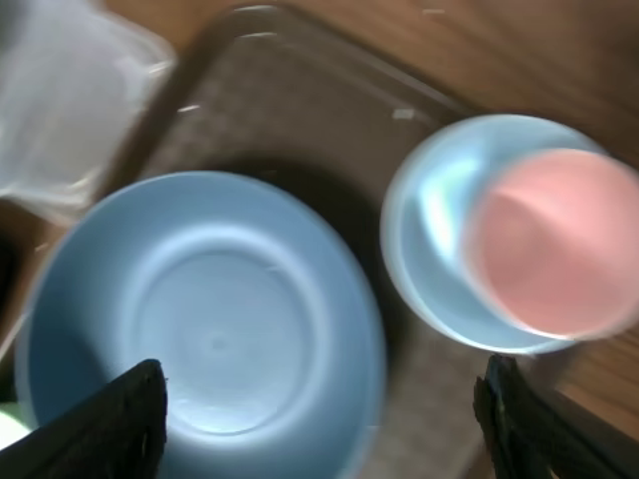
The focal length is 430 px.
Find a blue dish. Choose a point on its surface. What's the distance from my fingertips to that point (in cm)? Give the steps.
Where the fingertips would meet: pixel (314, 396), depth ≈ 9.5 cm
Blue dish: pixel (205, 280), depth ≈ 28.3 cm
Ahead = object depth − fingertip depth = 28.3 − 9.5 = 18.8 cm
Right of the fingertips ≈ -7.2 cm
Down from the fingertips ≈ -0.7 cm
Straight-line distance = √(ahead² + right² + down²) = √(18.8² + (-7.2)² + (-0.7)²) = 20.1 cm
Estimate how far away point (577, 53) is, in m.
0.266
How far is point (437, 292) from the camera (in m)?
0.219
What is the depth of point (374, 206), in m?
0.274
